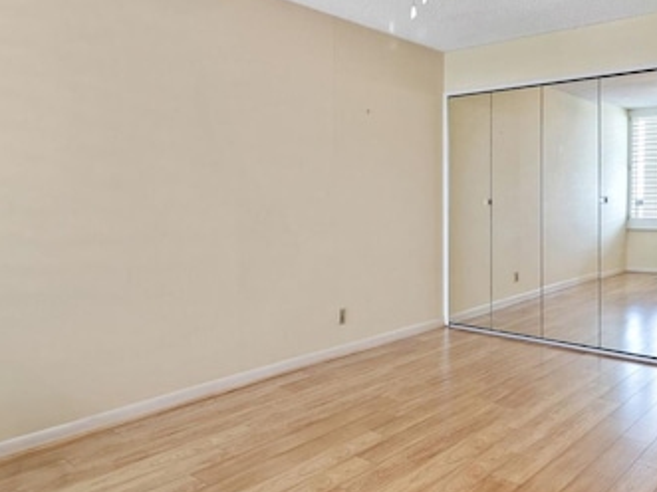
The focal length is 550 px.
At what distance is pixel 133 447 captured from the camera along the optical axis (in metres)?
2.88

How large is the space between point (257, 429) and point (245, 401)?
42cm

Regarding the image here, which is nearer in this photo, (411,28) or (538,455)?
(538,455)

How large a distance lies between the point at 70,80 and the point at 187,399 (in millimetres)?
1879

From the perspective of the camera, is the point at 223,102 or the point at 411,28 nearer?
the point at 223,102

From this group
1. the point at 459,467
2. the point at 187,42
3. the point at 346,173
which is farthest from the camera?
the point at 346,173

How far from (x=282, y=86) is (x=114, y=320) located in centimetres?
181

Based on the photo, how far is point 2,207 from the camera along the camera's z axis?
8.95ft

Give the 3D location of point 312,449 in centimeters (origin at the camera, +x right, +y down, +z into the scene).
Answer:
(-6, 98, 276)

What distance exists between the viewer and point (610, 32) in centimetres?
393

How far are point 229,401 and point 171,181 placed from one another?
1343 mm

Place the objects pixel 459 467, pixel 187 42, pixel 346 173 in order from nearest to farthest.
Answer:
1. pixel 459 467
2. pixel 187 42
3. pixel 346 173

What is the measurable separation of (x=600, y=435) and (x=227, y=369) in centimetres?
218

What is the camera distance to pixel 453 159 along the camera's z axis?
5.04 m

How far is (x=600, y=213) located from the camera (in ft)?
14.2

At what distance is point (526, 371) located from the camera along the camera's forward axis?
3.76 metres

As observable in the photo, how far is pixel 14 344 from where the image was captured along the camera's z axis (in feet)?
9.21

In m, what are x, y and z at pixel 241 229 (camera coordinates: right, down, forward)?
(-0.54, -0.12, 3.61)

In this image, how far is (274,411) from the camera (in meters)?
3.24

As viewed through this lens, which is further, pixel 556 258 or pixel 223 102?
pixel 556 258

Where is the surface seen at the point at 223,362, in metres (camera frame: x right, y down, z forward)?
(-0.64, 0.71, 3.58)

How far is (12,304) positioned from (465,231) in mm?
3630

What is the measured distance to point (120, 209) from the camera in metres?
3.08
